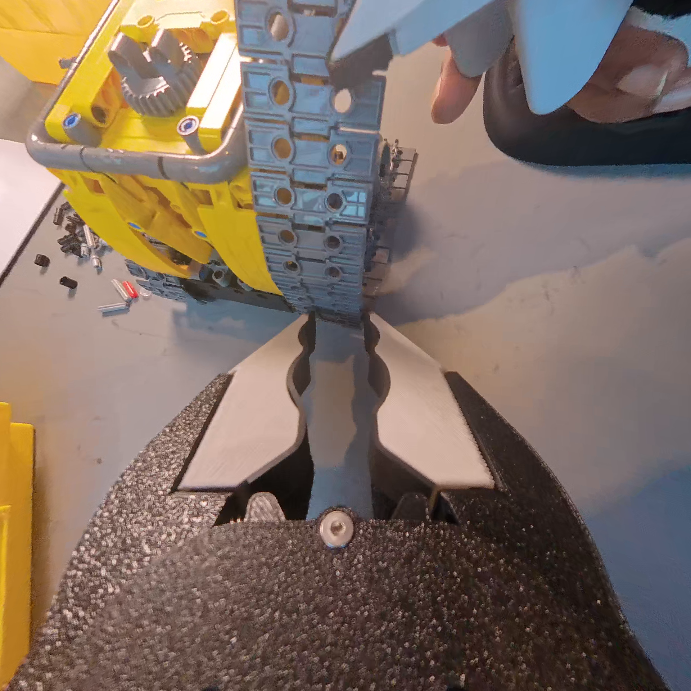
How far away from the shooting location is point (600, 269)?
6.68 inches

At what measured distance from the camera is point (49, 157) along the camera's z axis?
10.2 centimetres

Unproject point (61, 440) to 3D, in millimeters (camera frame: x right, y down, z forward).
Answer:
(-198, 66, 202)

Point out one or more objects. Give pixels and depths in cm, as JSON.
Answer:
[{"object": "grey linked track strip", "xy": [310, 179], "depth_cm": 8.6}]

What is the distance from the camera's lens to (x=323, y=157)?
8.2 centimetres

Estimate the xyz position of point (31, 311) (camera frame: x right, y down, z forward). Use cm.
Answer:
(-25.7, -2.8, 23.8)

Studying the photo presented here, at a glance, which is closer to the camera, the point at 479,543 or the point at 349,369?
the point at 479,543

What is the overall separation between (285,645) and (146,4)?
19.6cm

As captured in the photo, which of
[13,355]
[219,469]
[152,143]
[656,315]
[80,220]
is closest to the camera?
[219,469]

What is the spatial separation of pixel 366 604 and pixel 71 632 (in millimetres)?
44

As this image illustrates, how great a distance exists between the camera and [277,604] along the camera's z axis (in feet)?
0.142

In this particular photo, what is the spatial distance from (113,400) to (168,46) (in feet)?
0.668

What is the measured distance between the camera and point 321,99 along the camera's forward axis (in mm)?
74

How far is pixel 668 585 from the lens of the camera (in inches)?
5.08

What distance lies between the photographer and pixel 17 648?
0.157 meters

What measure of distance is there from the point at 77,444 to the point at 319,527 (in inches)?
9.24

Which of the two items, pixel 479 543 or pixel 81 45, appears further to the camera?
pixel 81 45

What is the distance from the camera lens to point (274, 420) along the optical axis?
78mm
